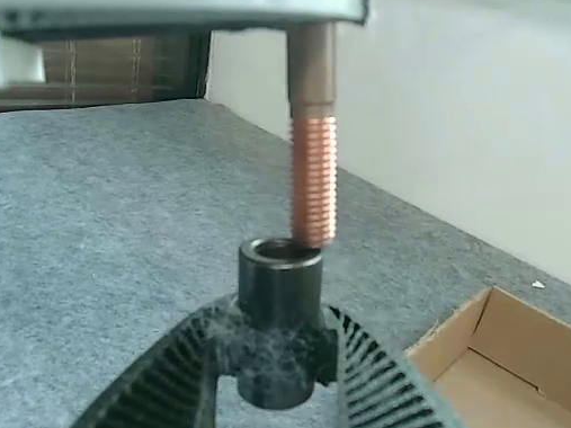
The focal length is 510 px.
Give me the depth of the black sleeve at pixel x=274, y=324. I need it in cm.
10.4
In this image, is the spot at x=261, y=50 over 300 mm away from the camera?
Yes.
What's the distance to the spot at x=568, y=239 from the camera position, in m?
0.447
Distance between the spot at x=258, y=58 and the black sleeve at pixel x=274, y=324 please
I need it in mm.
620
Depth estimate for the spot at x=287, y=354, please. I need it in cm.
10.5
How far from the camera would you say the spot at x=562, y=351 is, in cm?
30.1
